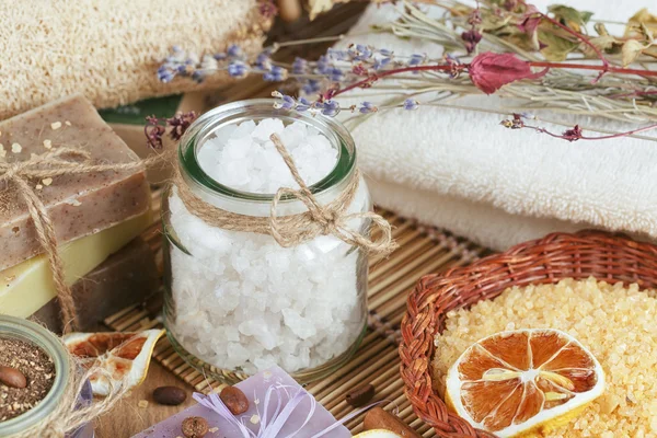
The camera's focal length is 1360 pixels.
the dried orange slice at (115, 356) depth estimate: 461 millimeters
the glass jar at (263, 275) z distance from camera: 440 millimeters
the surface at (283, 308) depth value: 447 millimeters
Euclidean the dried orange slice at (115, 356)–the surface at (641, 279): 189 millimeters
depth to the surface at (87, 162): 468 millimeters
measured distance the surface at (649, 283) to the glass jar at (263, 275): 145 millimeters
